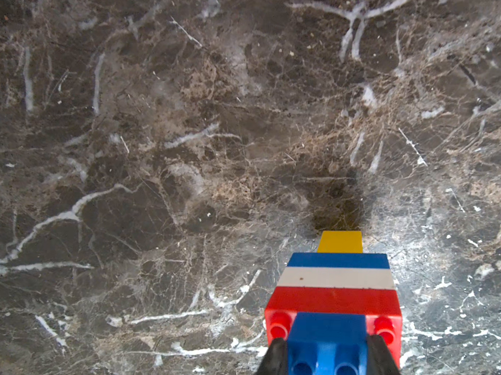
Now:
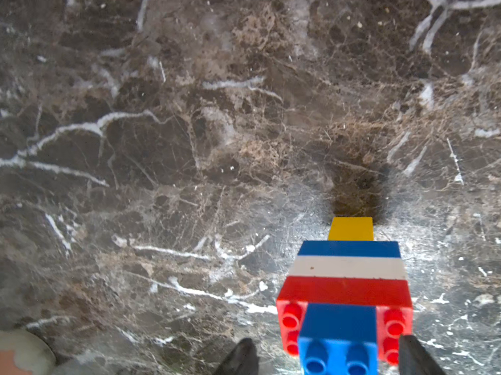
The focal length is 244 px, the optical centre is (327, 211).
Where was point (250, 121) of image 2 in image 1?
[215, 165]
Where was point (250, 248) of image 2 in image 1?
[244, 289]
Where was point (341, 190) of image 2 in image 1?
[317, 204]
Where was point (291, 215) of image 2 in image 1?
[276, 243]
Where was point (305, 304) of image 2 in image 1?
[294, 313]
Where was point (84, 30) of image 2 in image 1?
[46, 129]
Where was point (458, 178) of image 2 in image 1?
[420, 161]
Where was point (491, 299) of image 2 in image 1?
[490, 268]
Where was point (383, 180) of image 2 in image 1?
[352, 184]
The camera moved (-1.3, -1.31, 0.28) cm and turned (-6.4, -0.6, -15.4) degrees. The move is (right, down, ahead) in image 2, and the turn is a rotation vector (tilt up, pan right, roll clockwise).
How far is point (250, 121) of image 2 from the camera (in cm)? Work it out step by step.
In image 1: (215, 165)
Lens distortion: small, but non-square pixels can throw off triangulation
Estimated depth ~ 18.5 cm
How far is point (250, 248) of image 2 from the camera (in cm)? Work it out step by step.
In image 1: (244, 289)
Lens distortion: small, but non-square pixels can throw off triangulation
Estimated depth ~ 22.5 cm
